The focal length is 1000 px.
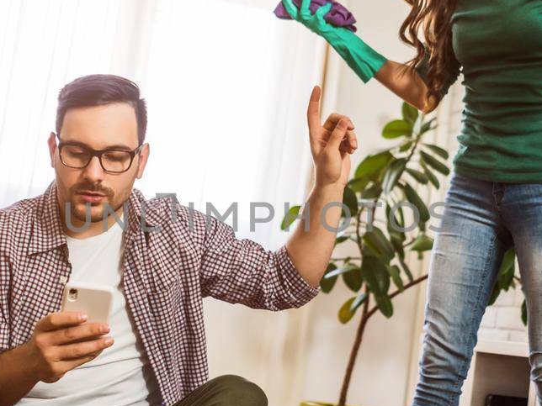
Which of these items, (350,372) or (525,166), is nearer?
(525,166)

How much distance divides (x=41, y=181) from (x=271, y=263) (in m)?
2.23

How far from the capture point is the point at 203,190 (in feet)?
12.5

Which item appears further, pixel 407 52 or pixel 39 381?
pixel 407 52

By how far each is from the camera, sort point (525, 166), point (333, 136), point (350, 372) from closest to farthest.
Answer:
point (333, 136) → point (525, 166) → point (350, 372)

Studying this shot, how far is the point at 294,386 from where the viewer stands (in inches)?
152

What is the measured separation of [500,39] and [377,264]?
1.72m

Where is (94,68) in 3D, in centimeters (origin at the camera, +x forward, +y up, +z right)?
(379, 51, -67)

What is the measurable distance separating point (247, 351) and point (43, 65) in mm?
1327

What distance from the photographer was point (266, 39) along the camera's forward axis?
13.0 feet

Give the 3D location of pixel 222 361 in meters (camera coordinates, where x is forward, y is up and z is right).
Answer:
(3.83, -0.61, -0.19)

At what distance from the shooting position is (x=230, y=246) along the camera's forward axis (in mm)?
1664

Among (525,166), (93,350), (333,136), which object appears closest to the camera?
(93,350)

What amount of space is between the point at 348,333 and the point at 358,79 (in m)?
1.03

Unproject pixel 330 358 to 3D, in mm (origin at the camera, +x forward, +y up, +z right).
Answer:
(3971, -616, 234)

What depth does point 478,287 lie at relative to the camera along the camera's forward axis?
190cm

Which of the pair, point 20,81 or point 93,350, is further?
point 20,81

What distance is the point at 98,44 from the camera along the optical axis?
3.78 m

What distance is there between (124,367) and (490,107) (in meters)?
0.86

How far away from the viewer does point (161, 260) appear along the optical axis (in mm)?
1594

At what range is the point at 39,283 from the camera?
5.03 feet

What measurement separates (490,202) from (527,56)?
28cm

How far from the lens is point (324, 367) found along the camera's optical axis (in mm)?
3960
